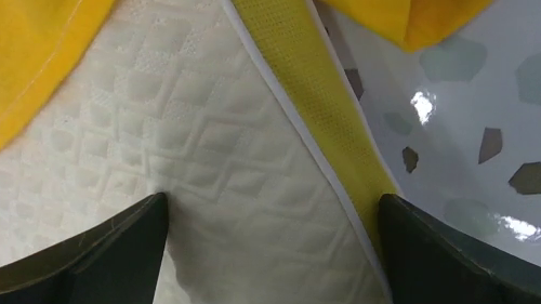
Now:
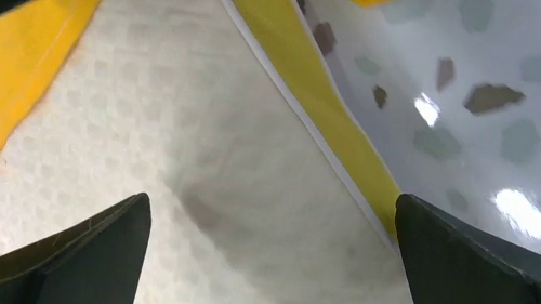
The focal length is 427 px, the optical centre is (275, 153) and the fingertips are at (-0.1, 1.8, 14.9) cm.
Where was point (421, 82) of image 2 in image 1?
[460, 150]
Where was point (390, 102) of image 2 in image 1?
[420, 167]
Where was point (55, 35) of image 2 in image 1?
[37, 70]
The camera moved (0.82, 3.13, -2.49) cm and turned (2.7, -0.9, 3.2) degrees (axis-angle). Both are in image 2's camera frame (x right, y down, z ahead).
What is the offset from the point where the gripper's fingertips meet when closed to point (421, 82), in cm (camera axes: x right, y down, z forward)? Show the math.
In image 1: (460, 150)
Lens distortion: small
Corrected for the turn = (460, 150) rotated by (-2.7, 0.9, -3.2) degrees = (468, 160)
Parallax in y = 160 - 82 = 78 px
Pixels from centre = 160 - 153 = 7 px
Depth = (focal length * move down - pixels from centre * move ahead) / parallax = (427 * 3.13 - 7 * (-2.49)) / 78 = (1336.51 - (-17.43)) / 78 = 1353.94 / 78 = 17.4 cm
Right of the camera = (x - centre x) * depth / focal length = (421 - 275) * 17.4 / 427 = 5.9 cm
Down from the camera = (y - centre y) * depth / focal length = (82 - 153) * 17.4 / 427 = -2.9 cm
From the fingertips = (right, down, depth) - fingertips = (5.9, -2.9, 17.4) - (-0.1, 1.8, 14.9) = (6.0, -4.7, 2.5) cm
Would the fingertips close on that exact spot? no
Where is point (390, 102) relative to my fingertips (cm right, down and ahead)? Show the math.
In image 1: (420, 167)
Lens distortion: small
Corrected for the turn = (420, 167) rotated by (-2.7, 0.9, -3.2) degrees = (429, 179)
Parallax in y = 179 - 102 = 77 px
Pixels from centre = 179 - 153 = 26 px
Depth = (focal length * move down - pixels from centre * move ahead) / parallax = (427 * 3.13 - 26 * (-2.49)) / 77 = (1336.51 - (-64.74)) / 77 = 1401.25 / 77 = 18.2 cm
Right of the camera = (x - centre x) * depth / focal length = (390 - 275) * 18.2 / 427 = 4.9 cm
Down from the camera = (y - centre y) * depth / focal length = (102 - 153) * 18.2 / 427 = -2.2 cm
From the fingertips = (right, down, depth) - fingertips = (4.9, -2.2, 18.2) - (-0.1, 1.8, 14.9) = (5.0, -4.0, 3.3) cm
Would the fingertips close on that exact spot? no
